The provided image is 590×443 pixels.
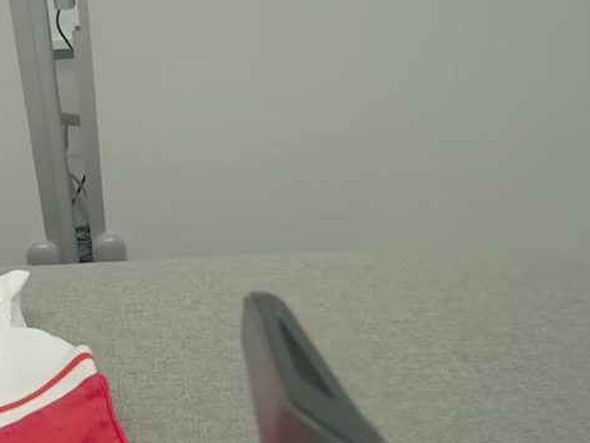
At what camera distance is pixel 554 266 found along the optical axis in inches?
17.18

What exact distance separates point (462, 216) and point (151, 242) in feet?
1.137

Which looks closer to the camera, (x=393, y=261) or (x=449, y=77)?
(x=393, y=261)

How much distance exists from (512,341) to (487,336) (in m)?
0.011

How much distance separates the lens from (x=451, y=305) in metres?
0.369

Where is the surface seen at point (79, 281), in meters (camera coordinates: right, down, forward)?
(-0.131, 0.036, 0.363)

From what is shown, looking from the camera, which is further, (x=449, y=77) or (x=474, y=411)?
(x=449, y=77)

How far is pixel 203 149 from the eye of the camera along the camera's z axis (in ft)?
2.165

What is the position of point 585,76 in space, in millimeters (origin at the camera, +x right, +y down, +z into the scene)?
(278, -142, 720)

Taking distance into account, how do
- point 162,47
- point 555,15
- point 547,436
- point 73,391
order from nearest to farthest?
point 73,391 < point 547,436 < point 162,47 < point 555,15

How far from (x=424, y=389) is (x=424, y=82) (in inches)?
17.63

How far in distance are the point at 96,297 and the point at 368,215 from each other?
441mm

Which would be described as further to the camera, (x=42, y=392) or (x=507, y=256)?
(x=507, y=256)

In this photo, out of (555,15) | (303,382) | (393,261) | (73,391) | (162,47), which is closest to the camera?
(303,382)

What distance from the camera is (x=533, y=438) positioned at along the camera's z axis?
27.5 cm

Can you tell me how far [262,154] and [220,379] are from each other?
1.393ft

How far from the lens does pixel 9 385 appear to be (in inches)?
9.25

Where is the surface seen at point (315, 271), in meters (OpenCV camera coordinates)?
(0.011, 0.031, 0.404)

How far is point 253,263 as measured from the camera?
1.332 feet

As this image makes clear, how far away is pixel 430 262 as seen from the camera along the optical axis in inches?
16.79

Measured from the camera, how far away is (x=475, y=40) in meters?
0.676

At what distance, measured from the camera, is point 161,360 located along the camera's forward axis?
0.286 meters

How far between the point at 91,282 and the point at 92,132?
0.305 m
